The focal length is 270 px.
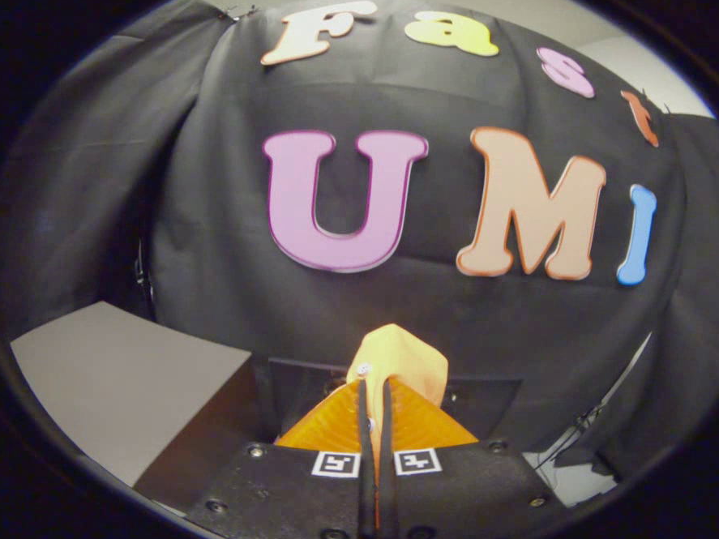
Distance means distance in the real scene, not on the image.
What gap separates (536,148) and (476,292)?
363 millimetres

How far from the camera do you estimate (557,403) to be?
1.803 ft

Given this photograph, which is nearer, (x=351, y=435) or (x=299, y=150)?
(x=351, y=435)

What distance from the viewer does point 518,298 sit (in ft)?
1.553

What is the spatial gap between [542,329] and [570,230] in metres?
0.264

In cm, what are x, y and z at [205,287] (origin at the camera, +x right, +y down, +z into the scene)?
(-35.4, 4.5, 53.6)

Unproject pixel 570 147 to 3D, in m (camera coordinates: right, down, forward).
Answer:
(0.449, -0.310, 0.378)

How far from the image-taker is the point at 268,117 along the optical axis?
1.438 ft

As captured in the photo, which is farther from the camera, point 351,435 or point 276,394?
point 276,394

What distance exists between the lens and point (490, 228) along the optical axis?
0.438 meters

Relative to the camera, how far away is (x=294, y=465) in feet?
0.183

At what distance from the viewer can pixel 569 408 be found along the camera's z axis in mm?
557

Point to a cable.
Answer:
(563,442)

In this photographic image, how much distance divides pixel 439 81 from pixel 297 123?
0.302m

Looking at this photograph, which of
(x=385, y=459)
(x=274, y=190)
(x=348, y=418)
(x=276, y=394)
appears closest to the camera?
(x=385, y=459)

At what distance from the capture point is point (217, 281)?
1.738 ft

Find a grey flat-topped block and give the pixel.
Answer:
(121, 384)

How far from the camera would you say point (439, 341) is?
0.511 m

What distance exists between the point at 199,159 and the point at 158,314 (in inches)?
18.68
